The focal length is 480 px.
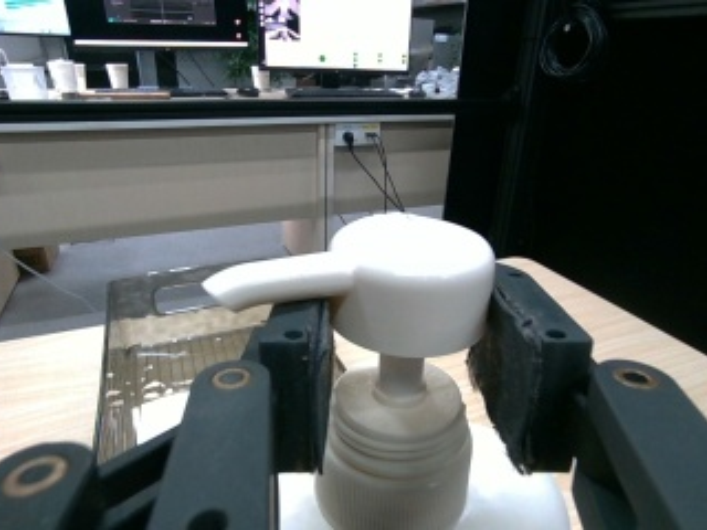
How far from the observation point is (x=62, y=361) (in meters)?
0.456

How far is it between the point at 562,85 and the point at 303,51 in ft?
3.122

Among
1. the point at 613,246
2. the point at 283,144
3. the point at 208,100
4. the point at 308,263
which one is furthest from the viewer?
the point at 283,144

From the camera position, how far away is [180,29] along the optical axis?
1.697 metres

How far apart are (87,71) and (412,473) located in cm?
209.9

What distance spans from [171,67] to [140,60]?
108mm

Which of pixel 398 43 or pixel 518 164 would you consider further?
pixel 398 43

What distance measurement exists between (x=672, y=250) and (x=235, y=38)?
5.211ft

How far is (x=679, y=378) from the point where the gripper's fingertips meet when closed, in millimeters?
479

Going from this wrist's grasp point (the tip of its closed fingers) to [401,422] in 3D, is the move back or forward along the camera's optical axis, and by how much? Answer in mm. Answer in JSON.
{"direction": "back", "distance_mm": 24}

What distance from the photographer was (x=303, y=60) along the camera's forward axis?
1.805m

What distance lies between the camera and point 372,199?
187.2 centimetres

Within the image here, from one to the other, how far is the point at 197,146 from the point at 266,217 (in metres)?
0.344

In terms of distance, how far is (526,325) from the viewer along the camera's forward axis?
0.261 feet

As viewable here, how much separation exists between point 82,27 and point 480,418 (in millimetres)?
1790

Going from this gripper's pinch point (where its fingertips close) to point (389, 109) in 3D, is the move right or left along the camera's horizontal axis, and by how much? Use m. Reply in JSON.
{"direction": "right", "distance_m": 0.083}

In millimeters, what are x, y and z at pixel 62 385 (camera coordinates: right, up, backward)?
(-255, -106, -426)

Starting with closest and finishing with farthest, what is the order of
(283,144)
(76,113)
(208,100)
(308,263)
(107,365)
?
(308,263)
(107,365)
(76,113)
(208,100)
(283,144)

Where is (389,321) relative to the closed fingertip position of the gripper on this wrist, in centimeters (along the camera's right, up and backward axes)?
(-0.6, -0.2, 3.0)

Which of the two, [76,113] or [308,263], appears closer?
[308,263]

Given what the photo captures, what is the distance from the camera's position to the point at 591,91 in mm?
1237

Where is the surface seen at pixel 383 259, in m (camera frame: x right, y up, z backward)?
(0.005, 0.001, -0.083)

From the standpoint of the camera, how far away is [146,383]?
0.425 m

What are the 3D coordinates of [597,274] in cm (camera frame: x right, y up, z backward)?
(68.7, -2.8, -132.7)

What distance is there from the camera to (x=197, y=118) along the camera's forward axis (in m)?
1.063

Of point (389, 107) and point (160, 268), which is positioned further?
point (160, 268)

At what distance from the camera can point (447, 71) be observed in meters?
2.026
